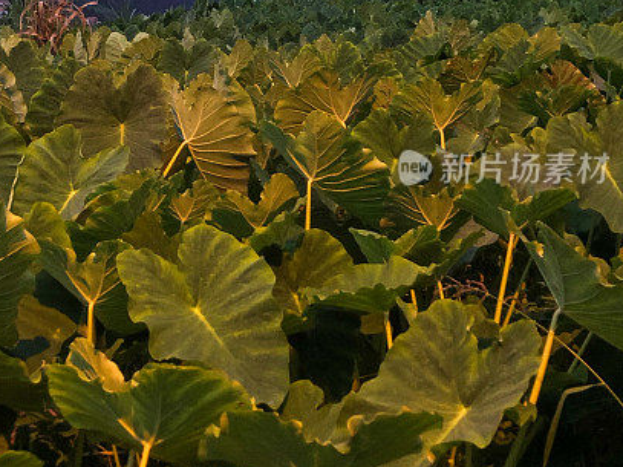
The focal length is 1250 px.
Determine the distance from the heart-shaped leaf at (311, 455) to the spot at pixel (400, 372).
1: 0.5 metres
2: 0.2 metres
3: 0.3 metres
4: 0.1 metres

1

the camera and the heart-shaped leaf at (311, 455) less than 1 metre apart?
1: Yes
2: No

2

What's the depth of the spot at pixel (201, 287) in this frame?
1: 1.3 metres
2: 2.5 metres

2

